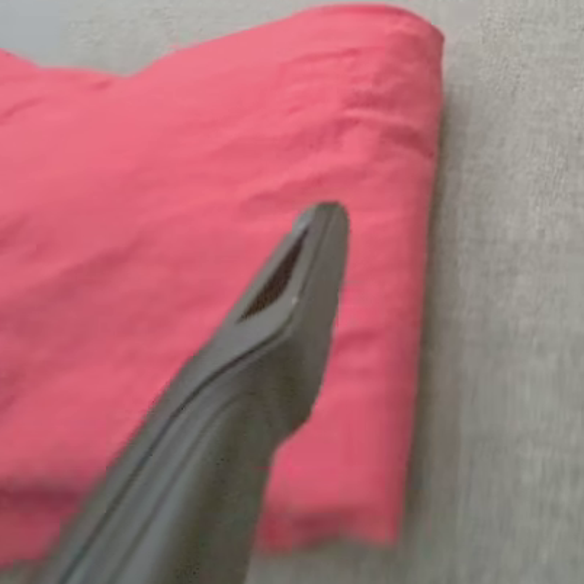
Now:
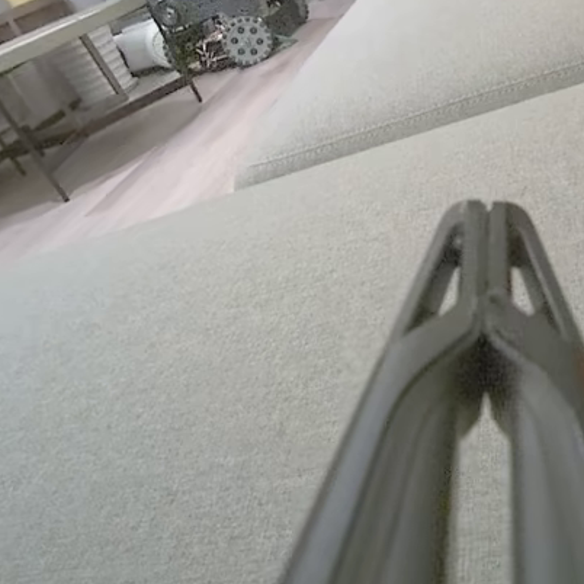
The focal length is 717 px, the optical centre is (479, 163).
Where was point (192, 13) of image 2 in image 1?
out of view
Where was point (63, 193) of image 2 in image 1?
out of view
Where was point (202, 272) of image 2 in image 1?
[207, 36]
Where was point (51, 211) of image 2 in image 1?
out of view
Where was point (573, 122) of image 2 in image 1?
out of view
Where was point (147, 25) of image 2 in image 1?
out of view
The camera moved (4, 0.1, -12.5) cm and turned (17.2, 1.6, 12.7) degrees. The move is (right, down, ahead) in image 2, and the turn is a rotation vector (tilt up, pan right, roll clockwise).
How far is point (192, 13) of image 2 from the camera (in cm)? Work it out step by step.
Match in image 1: out of view, so can't triangulate
Estimated depth ≈ 313.7 cm
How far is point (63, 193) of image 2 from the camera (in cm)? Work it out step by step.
Match in image 1: out of view, so can't triangulate
Estimated depth ≈ 213.2 cm
